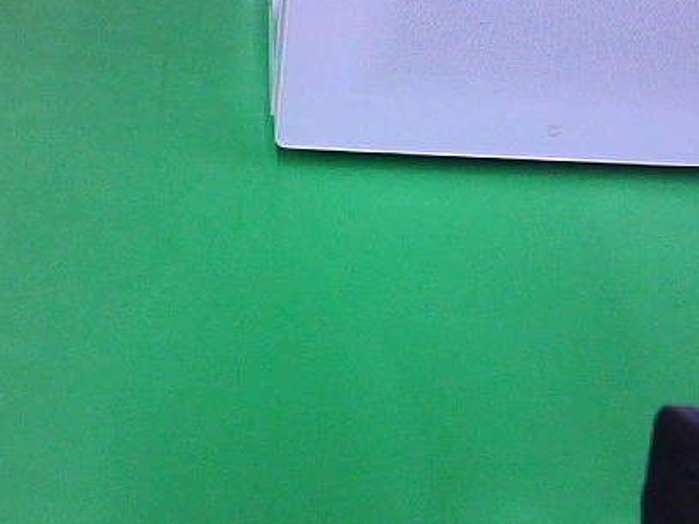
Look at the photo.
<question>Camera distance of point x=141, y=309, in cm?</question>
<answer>43.5</answer>
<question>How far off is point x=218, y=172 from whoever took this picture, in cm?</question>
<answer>50.8</answer>
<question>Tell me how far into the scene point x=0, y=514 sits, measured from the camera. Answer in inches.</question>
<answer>14.1</answer>
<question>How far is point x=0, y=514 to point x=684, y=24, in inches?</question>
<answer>16.4</answer>
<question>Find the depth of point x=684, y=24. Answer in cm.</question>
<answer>46.4</answer>
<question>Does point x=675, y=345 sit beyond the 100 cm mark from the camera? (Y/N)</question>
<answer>N</answer>
